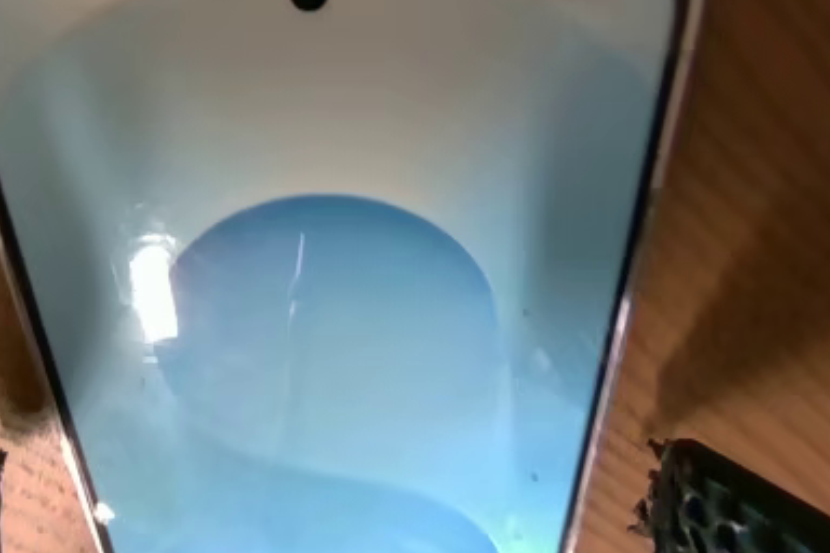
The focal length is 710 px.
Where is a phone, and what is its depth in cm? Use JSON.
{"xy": [318, 122], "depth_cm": 7.6}
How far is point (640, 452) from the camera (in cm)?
10.7
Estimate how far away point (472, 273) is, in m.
0.09
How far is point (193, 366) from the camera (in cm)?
9.1
